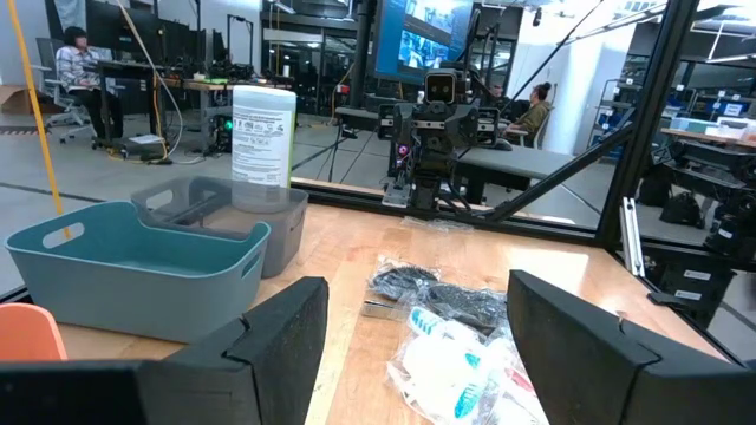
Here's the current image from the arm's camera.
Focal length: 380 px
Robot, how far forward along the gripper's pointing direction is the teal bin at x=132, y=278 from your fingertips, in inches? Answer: 6.9 inches
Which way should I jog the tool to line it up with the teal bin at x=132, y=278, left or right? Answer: Left
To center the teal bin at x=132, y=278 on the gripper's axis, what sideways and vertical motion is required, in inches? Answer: Left 8.3 inches; down 3.8 inches
